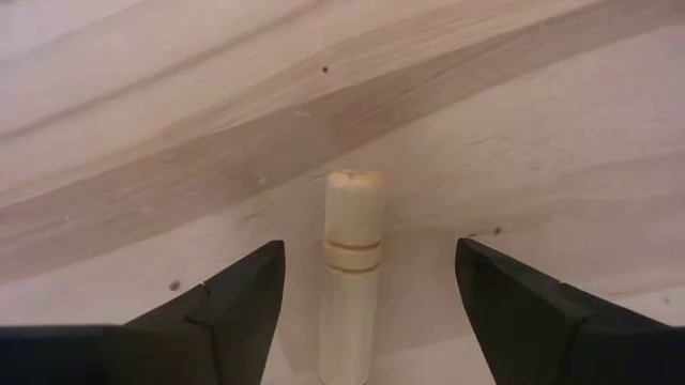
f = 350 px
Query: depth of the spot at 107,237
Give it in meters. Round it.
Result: 0.12 m
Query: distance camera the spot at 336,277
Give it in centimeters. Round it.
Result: 10 cm
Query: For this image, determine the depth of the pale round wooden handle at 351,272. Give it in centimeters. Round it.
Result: 10 cm
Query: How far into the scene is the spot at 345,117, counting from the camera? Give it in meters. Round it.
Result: 0.11 m
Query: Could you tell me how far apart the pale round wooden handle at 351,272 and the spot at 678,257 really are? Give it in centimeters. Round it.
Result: 10 cm
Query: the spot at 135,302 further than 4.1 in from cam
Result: yep
